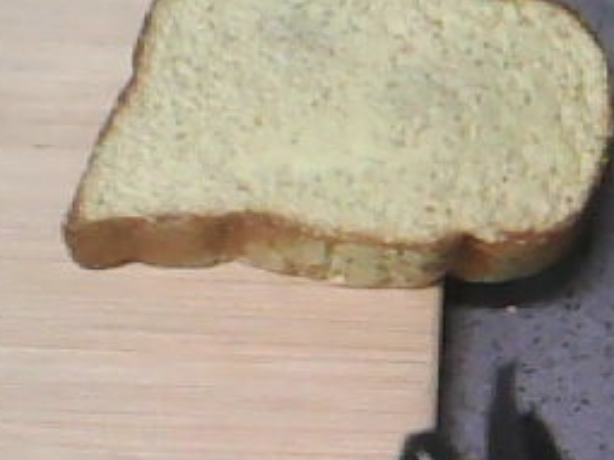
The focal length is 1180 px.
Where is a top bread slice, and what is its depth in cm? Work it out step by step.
Position in the image: (359, 126)
Edges: (117, 106), (605, 156)
Size in pixels = √((605 - 117)² + (156 - 106)²) = 491 px
Physical size ≈ 13.9 cm
Depth = focal length · physical size / size in pixels = 1180 · 13.9 / 491 = 33.4 cm
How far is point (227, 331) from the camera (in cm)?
31.1
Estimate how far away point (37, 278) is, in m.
0.32
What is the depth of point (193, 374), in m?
0.30
